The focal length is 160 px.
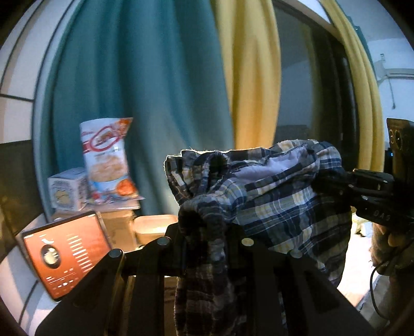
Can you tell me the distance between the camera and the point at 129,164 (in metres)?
0.524

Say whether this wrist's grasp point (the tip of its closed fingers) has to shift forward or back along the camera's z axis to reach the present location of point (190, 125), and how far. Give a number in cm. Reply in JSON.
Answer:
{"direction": "forward", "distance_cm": 37.5}

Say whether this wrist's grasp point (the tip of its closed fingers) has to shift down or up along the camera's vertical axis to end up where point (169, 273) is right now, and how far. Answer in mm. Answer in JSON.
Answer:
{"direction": "down", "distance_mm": 17}

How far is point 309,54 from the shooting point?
2.828 ft

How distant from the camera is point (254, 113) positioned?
548mm

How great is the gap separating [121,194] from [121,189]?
0.057ft

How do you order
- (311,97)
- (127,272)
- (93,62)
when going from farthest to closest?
(311,97), (93,62), (127,272)

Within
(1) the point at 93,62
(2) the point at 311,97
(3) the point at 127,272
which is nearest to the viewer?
(3) the point at 127,272

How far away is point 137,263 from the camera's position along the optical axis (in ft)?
0.220

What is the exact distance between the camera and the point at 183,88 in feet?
1.535

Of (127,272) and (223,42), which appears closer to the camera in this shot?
(127,272)

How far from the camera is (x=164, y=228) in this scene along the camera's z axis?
0.495 metres

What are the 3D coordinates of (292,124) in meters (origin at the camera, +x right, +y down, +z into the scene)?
(0.677, -0.361, 1.070)

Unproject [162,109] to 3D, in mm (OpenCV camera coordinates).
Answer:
(-137, -199, 473)

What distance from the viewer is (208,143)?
51.6 centimetres

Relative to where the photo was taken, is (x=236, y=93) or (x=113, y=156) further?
(x=236, y=93)

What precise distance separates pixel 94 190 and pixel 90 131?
201mm

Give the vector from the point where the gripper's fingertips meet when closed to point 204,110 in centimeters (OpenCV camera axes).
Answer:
(-0.2, -22.7, 35.0)

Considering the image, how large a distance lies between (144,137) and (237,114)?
33.9 centimetres

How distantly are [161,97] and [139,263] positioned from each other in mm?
502

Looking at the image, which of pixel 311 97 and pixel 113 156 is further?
pixel 311 97

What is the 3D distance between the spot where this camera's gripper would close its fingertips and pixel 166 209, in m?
0.495

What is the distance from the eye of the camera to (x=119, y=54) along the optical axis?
39.6 cm

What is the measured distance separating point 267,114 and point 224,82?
20.9 cm

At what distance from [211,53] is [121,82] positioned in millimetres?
322

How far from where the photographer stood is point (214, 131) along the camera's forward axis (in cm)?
49.7

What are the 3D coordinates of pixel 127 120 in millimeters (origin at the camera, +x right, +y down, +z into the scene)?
(-274, -179, 492)
